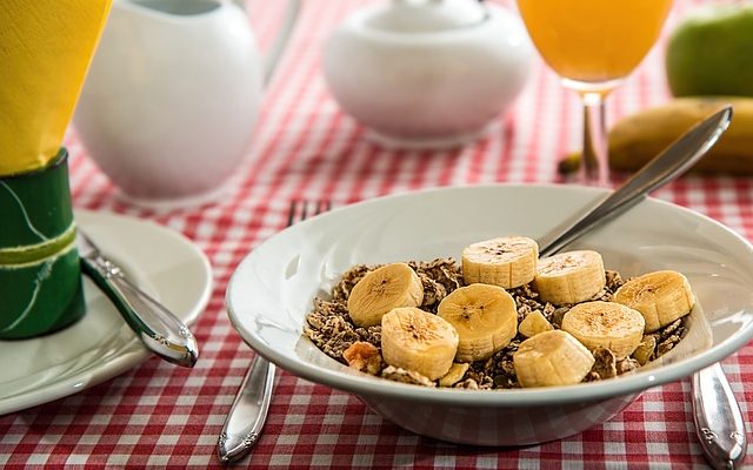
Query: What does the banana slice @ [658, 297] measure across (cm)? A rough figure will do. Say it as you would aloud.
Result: three centimetres
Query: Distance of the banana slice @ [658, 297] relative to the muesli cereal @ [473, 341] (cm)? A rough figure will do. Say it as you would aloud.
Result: eight centimetres
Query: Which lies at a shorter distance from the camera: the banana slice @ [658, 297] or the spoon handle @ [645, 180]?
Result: the banana slice
